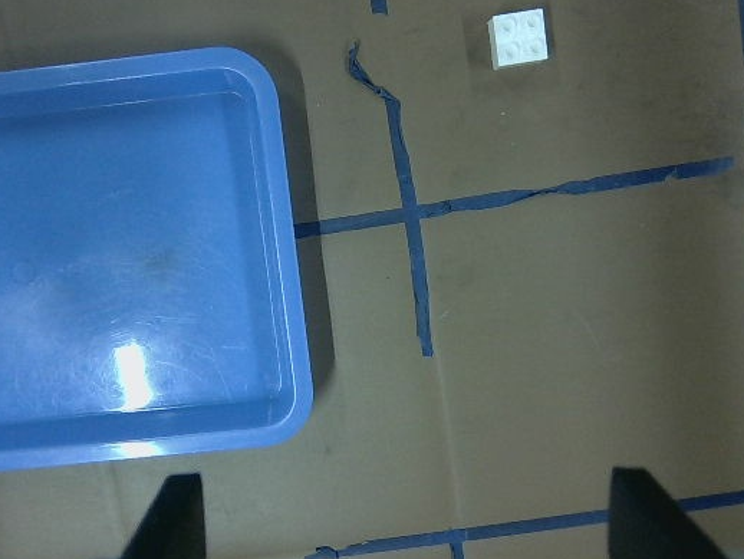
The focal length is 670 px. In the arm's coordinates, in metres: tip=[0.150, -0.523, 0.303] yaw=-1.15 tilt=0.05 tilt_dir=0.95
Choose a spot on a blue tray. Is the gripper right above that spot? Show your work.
Blue tray: pixel (96, 302)
Going straight down, the gripper lands at: (384, 298)
Offset right in the image ≈ -0.204 m
Offset up in the image ≈ 0.002 m
Image right, in the arm's axes = (cos(yaw), sin(yaw)) = (cos(-1.15), sin(-1.15)) = (0.408, -0.913)
Image up, in the arm's axes = (-sin(yaw), cos(yaw)) = (0.913, 0.408)
Move = offset right × image right + offset up × image up = -0.204 × (0.408, -0.913) + 0.002 × (0.913, 0.408) = (-0.081, 0.187) m
New position = tip + move = (0.150, -0.523) + (-0.081, 0.187) = (0.069, -0.336) m
Distance to move = √((-0.081)² + 0.187²) = 0.204 m
Lined up (within 0.02 m)? 0.204 ≥ 0.02, so no
